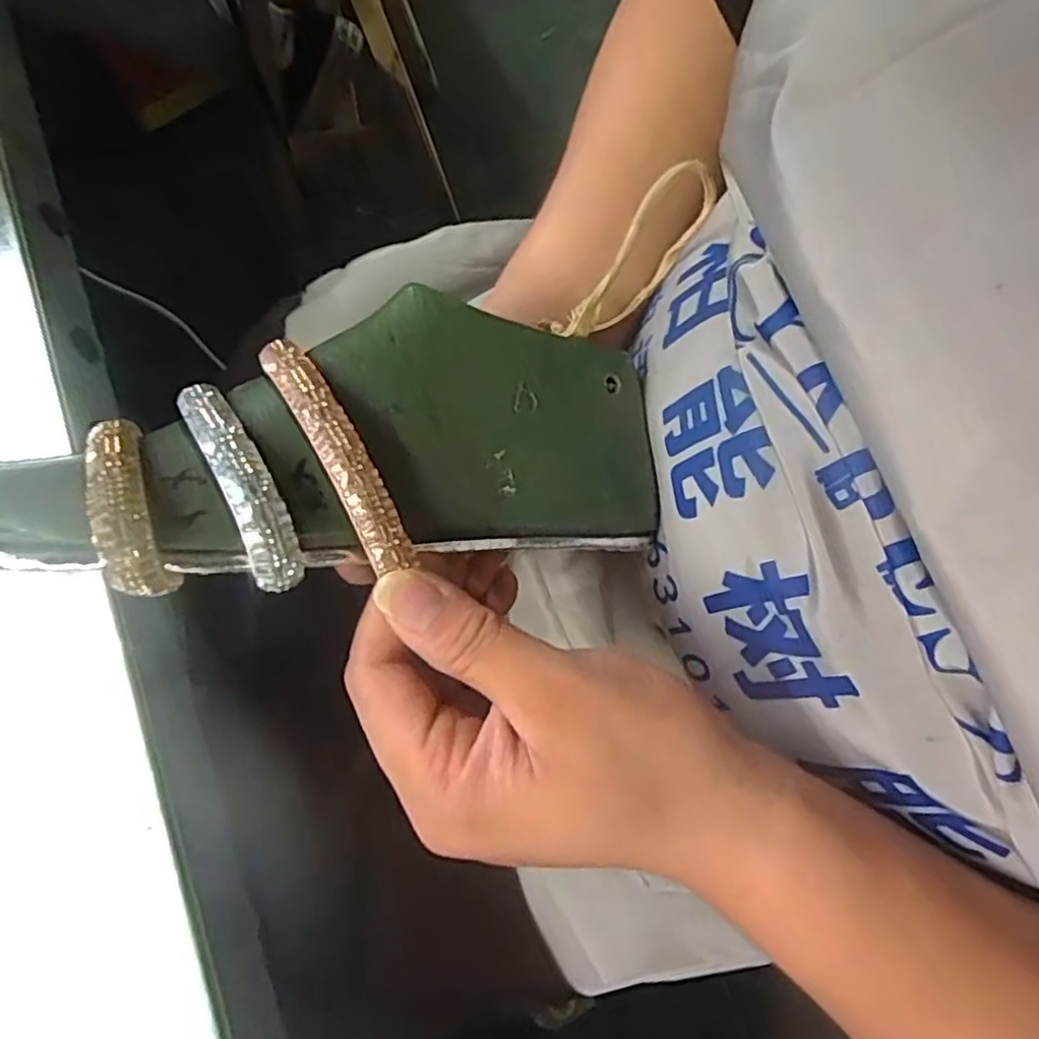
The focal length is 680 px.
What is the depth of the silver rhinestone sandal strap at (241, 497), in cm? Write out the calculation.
Edge pixels: (198, 384), (290, 590)
Real size ≈ 6.4 cm
Apparent size = √((290 − 198)² + (590 − 384)²) = 226 px
Distance from the camera = focal length × real size ÷ apparent size = 680 × 6.4 ÷ 226 = 19.3 cm
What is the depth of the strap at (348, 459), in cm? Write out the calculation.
Edge pixels: (277, 339), (404, 570)
Real size ≈ 7.9 cm
Apparent size = √((404 − 277)² + (570 − 339)²) = 264 px
Distance from the camera = focal length × real size ÷ apparent size = 680 × 7.9 ÷ 264 = 20.3 cm
